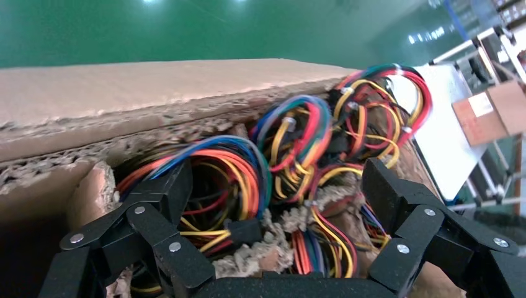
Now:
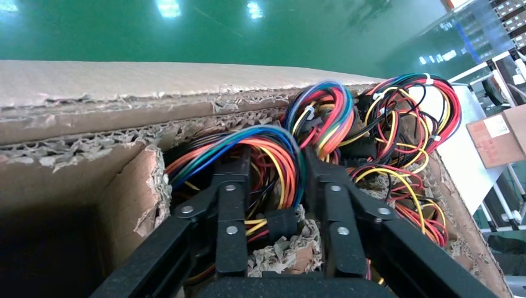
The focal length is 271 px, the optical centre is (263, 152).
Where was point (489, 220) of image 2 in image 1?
[474, 195]
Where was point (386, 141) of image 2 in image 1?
[356, 136]
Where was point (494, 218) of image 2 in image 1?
[479, 194]
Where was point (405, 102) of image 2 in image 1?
[376, 94]
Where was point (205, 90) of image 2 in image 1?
[150, 103]
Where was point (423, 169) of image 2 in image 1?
[397, 160]
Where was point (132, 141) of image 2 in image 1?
[73, 162]
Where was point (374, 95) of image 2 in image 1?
[343, 90]
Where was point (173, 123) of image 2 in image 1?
[119, 139]
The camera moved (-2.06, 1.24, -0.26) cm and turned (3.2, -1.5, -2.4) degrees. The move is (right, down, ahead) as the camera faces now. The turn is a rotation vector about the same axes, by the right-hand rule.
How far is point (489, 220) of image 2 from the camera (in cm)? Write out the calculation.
Same point in image 1: (474, 195)
Lens distortion: small
Without the rotation = (474, 195) rotated by (-3.2, 1.5, 2.4) degrees = (486, 221)
Disparity in x = 486 - 489 = -3 px, too small to triangulate
Depth by eye ≈ 185.1 cm
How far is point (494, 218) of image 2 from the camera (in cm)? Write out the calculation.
Same point in image 1: (479, 194)
Lens distortion: small
Without the rotation = (479, 194) rotated by (-3.2, 1.5, 2.4) degrees = (491, 220)
Disparity in x = 491 - 494 = -3 px, too small to triangulate
Depth by eye ≈ 184.7 cm
